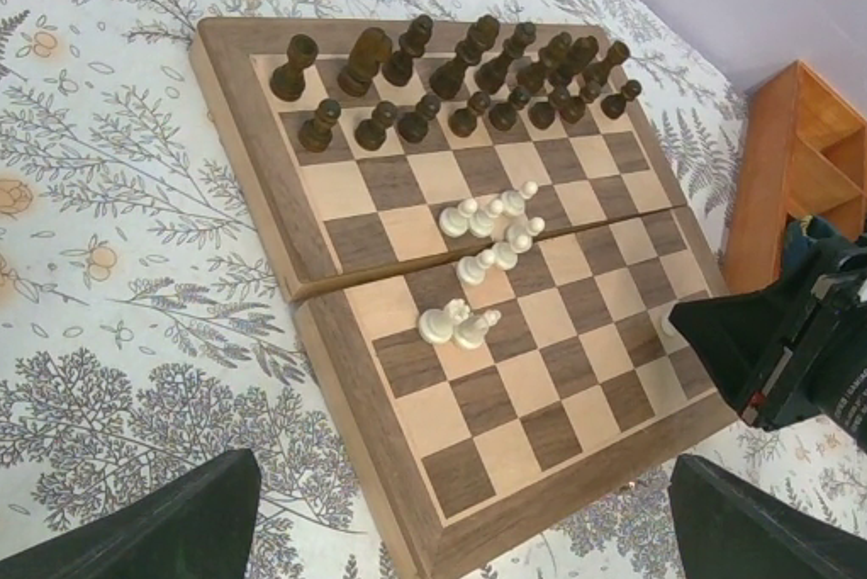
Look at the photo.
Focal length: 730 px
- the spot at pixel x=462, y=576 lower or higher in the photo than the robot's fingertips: lower
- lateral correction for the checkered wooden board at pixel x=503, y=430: right
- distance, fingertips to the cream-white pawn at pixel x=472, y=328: 8.6 inches
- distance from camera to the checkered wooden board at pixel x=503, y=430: 14.4 inches
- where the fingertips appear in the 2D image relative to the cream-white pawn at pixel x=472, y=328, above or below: below
